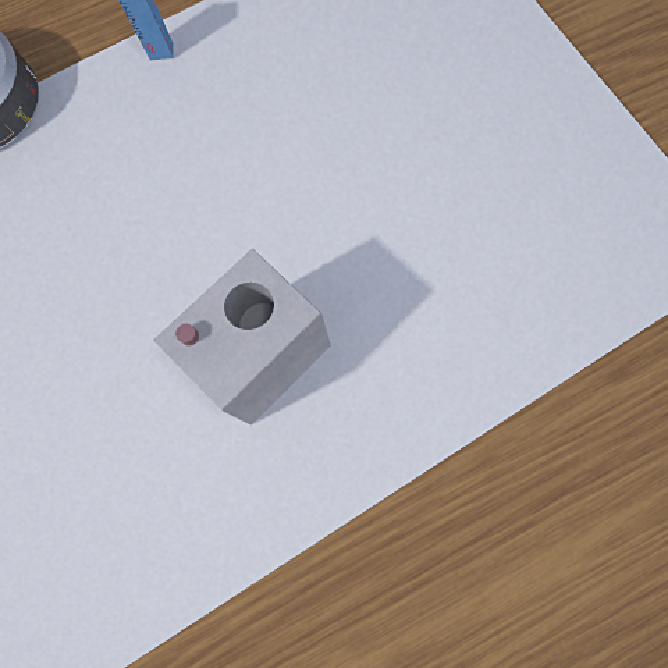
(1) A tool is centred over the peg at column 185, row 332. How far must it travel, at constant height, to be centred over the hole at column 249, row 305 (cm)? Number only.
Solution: 3.2
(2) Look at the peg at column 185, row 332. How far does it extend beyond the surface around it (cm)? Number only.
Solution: 0.7
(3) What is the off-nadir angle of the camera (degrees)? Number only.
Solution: 15
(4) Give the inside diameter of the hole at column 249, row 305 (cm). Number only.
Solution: 2.5
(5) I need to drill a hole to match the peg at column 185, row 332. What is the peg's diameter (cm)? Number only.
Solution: 0.9
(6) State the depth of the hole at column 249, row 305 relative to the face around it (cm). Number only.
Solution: 3.6
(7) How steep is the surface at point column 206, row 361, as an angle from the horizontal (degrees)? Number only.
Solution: 0
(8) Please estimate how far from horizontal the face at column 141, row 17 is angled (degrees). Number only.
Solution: 90
